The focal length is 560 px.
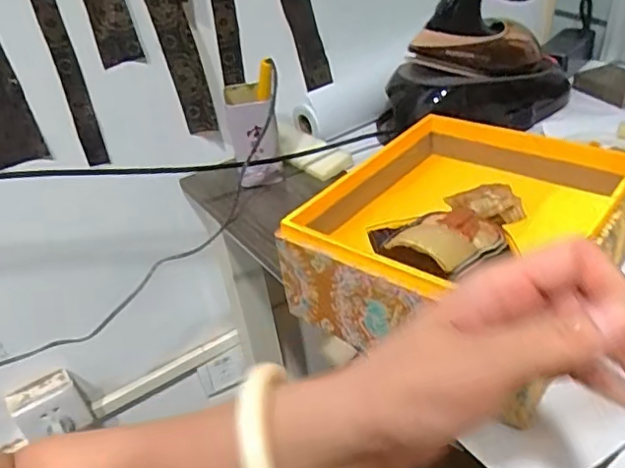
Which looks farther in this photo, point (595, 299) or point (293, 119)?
point (293, 119)

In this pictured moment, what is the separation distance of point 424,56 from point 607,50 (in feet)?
1.423

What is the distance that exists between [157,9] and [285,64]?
1.040ft

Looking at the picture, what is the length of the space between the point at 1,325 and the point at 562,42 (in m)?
0.987

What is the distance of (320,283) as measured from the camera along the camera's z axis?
0.475 meters

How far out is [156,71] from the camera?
0.652m

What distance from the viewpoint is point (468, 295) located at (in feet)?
0.751

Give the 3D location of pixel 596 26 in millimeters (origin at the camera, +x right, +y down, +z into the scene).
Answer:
(504, -369, 997)

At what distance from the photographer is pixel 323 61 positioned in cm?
81.7

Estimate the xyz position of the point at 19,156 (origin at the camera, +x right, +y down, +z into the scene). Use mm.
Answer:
(-325, -86, 620)

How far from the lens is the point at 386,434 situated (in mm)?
225

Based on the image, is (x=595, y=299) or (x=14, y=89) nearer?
(x=595, y=299)

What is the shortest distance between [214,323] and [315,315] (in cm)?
38.9

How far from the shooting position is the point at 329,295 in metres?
0.475

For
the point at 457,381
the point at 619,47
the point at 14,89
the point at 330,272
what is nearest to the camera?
the point at 457,381

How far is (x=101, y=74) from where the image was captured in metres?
0.630

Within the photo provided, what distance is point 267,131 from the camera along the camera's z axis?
2.109 feet

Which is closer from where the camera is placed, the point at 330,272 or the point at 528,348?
the point at 528,348

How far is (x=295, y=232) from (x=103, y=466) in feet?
0.769

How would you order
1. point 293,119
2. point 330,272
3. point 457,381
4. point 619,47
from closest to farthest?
point 457,381
point 330,272
point 293,119
point 619,47

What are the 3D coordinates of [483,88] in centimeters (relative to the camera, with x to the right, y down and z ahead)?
(23.1, -19.6, 75.9)

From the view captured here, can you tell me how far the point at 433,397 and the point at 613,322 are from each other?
0.071 metres

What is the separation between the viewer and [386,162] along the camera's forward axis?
567 mm
